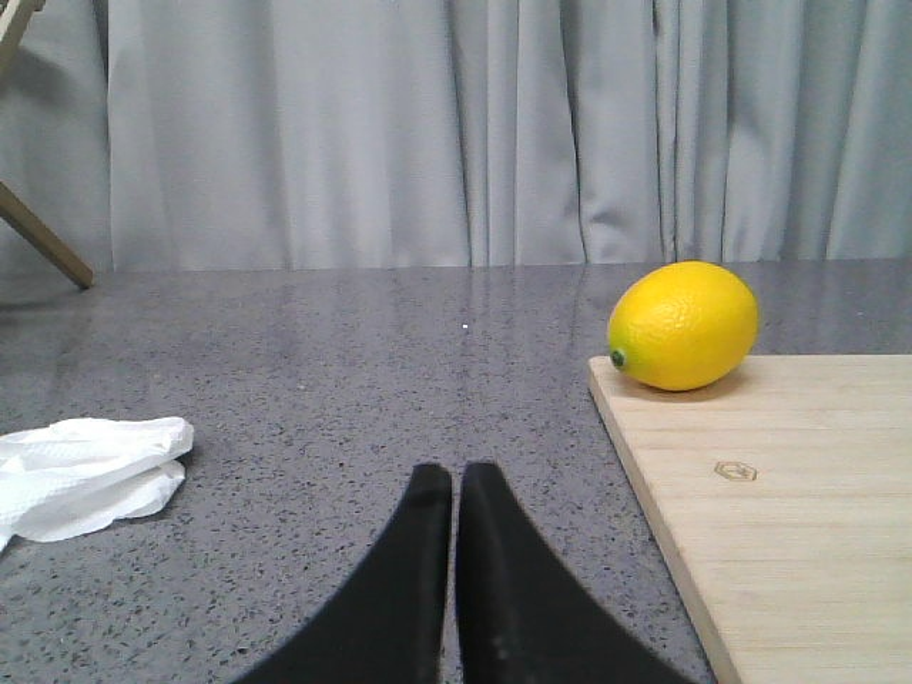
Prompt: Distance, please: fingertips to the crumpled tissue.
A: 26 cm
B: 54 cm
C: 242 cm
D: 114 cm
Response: A

